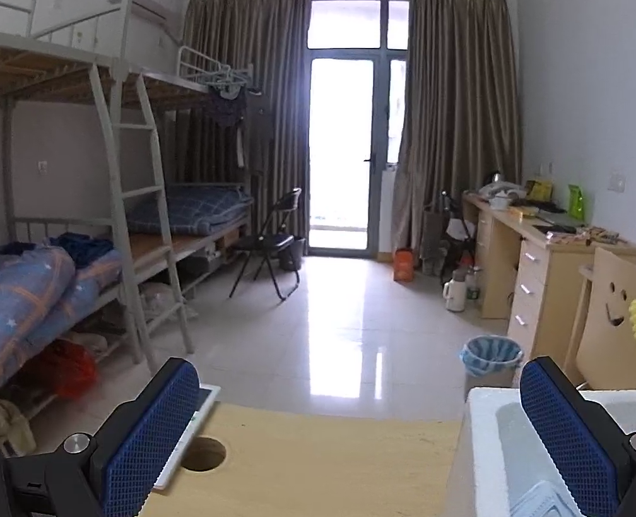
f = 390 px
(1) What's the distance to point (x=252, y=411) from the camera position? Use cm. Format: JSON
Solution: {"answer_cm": 47.4}
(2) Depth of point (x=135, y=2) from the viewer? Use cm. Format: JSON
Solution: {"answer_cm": 250.0}
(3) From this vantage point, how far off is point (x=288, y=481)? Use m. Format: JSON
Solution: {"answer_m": 0.359}
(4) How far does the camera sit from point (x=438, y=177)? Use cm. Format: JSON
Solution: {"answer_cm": 332.6}
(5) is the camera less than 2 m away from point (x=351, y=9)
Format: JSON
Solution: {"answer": false}
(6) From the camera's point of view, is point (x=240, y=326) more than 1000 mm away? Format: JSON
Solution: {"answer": true}
